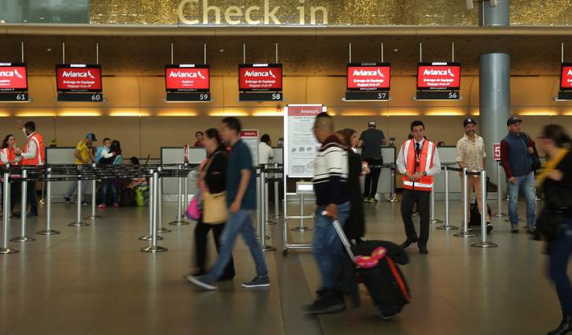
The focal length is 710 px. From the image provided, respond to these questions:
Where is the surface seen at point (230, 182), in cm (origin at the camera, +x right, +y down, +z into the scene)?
(-51, 14, 659)

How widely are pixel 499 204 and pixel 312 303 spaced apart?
8592 mm

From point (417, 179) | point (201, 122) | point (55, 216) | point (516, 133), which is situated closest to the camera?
point (417, 179)

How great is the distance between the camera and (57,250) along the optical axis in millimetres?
9396

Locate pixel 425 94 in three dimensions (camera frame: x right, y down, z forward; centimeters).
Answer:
(320, -168, 1634)

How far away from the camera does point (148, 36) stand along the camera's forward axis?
49.5 ft

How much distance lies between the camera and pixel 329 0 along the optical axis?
51.8 ft

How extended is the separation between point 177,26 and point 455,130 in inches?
401

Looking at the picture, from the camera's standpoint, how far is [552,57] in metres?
18.6

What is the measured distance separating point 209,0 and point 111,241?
7197 millimetres

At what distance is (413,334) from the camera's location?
199 inches

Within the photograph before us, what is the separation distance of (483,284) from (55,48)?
505 inches

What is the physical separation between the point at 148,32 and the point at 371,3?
4.93 meters

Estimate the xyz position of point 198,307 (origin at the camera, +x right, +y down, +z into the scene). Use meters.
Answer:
(-0.72, 1.16, 5.94)

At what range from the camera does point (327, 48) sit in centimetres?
1688

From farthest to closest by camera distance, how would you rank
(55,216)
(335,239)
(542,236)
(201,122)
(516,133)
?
(201,122) > (55,216) > (516,133) > (335,239) > (542,236)

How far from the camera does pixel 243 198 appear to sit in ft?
21.6

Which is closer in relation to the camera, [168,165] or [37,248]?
[37,248]

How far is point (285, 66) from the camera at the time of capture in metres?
20.1

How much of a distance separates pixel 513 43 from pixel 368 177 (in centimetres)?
471

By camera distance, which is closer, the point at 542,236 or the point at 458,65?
the point at 542,236

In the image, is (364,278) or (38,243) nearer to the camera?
(364,278)

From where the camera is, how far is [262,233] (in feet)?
31.1
